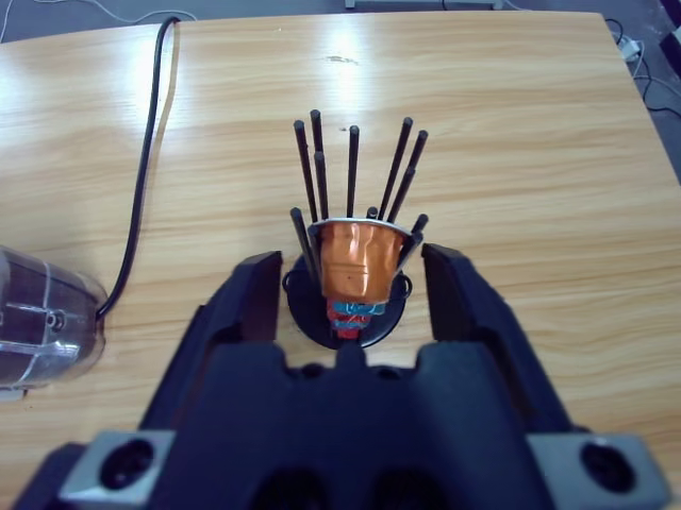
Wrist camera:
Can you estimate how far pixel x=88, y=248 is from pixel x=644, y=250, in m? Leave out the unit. 0.559
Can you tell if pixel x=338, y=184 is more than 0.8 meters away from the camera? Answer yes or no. No
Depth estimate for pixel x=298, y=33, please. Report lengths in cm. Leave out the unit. 38.7
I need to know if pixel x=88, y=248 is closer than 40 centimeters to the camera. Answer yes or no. Yes
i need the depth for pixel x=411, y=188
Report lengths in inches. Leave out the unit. 13.1
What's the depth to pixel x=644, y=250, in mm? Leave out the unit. 326
